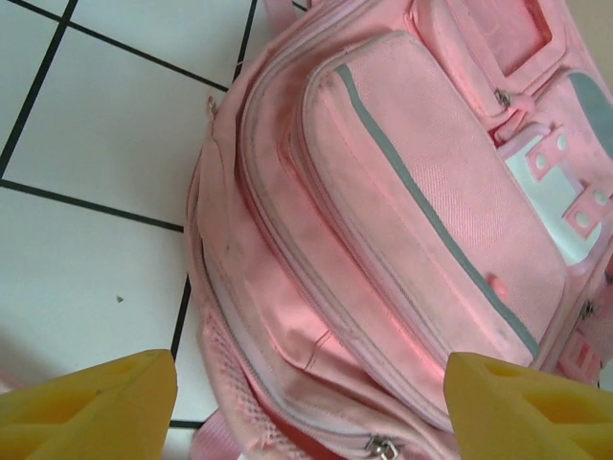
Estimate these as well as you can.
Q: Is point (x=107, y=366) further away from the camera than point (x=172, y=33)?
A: No.
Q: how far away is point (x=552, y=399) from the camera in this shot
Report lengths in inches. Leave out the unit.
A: 2.8
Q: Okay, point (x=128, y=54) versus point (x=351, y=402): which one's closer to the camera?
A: point (x=351, y=402)
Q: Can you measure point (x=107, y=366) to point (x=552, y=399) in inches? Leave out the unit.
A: 3.5
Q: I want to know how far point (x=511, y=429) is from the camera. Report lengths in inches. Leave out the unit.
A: 2.6
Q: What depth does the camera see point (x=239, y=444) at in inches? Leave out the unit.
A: 6.4
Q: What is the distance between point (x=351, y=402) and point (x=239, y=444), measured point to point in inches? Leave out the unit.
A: 2.1
